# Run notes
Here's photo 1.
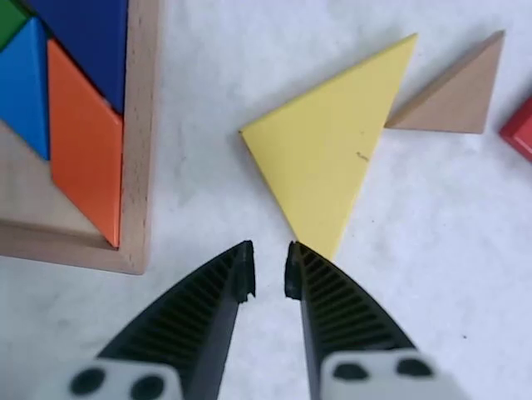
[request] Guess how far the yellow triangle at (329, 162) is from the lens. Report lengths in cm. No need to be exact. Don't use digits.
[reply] fourteen centimetres
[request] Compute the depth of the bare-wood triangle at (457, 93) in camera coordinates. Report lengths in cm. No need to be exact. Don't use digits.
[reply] thirteen centimetres
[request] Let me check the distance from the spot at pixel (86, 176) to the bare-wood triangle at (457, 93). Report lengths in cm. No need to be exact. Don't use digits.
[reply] thirteen centimetres
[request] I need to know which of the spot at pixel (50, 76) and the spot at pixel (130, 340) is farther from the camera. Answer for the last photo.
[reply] the spot at pixel (50, 76)
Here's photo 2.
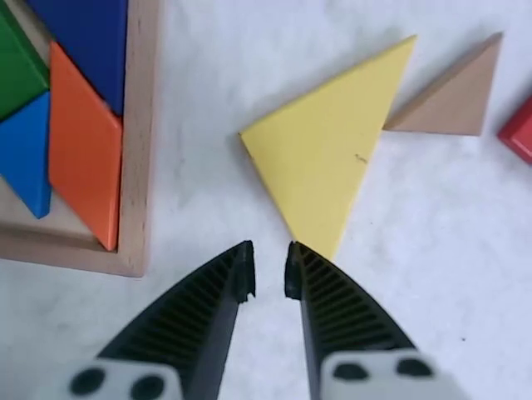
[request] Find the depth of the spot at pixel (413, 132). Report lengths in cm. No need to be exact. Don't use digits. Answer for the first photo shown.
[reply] fourteen centimetres
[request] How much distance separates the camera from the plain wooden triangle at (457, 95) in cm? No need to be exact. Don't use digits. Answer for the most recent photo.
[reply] thirteen centimetres
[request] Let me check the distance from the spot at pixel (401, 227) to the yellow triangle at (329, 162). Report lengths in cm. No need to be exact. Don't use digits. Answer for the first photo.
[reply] four centimetres
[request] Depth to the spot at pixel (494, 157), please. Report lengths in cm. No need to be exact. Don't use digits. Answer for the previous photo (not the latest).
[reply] fourteen centimetres
